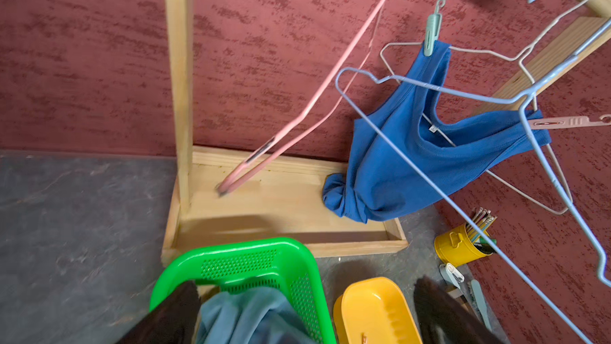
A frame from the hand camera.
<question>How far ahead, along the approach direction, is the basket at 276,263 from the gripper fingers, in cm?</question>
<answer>Still 26.8cm.</answer>
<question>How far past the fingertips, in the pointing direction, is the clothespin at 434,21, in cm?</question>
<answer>36.1cm along the approach axis.</answer>
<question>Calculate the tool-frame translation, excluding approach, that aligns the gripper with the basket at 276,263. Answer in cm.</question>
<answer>It's 6.2cm to the left and 30.0cm down in the gripper's frame.</answer>
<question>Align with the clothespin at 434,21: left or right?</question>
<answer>Looks like right.</answer>
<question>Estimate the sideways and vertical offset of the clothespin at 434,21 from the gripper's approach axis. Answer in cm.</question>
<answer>You'd move 20.7cm to the right and 10.9cm up.</answer>
